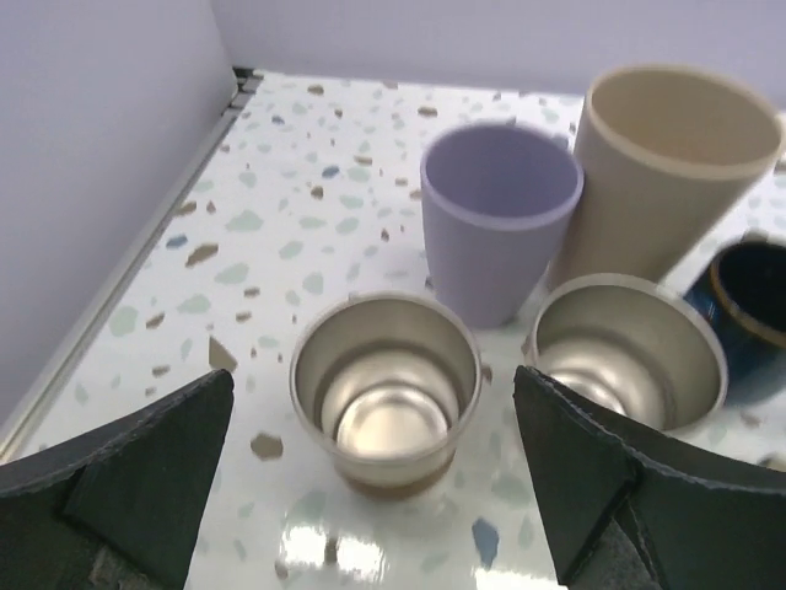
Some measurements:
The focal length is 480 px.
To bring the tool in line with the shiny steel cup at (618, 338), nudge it right.
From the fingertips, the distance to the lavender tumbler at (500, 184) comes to 170 mm.
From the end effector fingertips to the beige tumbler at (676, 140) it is 220 mm.
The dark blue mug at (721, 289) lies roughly 172 mm from the fingertips.
